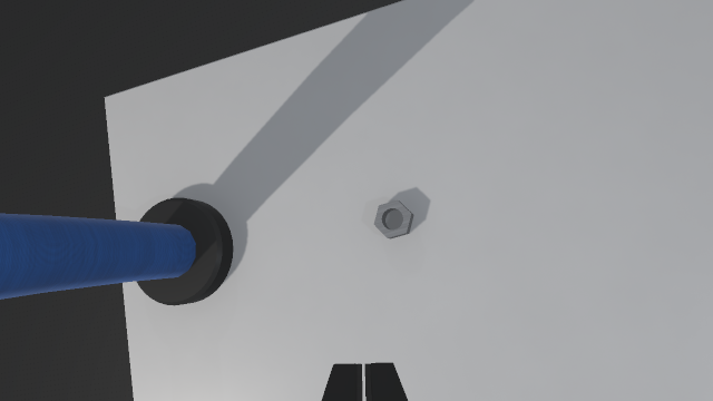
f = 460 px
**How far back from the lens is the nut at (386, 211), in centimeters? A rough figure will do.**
35 centimeters

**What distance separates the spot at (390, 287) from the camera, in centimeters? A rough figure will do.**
35 centimeters

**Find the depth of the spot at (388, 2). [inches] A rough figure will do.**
47 inches

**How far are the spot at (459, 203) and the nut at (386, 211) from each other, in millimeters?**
55 millimeters

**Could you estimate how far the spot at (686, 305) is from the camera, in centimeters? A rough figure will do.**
30 centimeters

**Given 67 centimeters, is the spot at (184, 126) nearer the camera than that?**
yes

